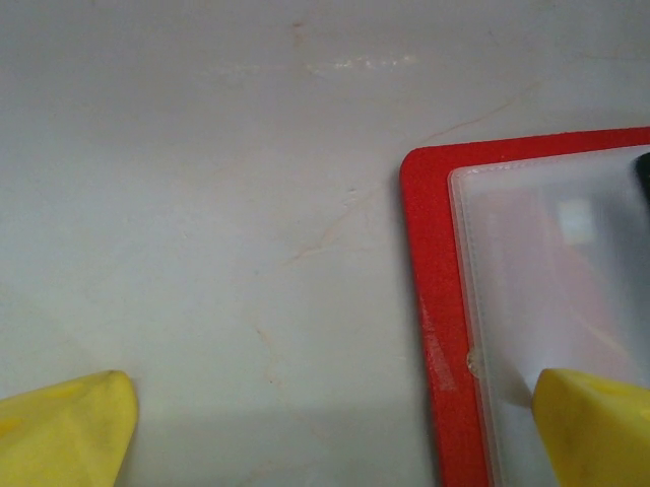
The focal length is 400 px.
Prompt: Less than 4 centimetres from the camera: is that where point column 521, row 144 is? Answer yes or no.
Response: no

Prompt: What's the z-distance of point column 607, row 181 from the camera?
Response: about 10.8 centimetres

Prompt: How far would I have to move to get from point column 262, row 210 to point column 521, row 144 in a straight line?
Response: about 7.1 centimetres

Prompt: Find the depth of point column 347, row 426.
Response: about 10.0 centimetres

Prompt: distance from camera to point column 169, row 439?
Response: about 9.5 centimetres

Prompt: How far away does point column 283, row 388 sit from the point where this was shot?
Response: about 9.9 centimetres

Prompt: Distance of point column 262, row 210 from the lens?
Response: about 10.0 centimetres

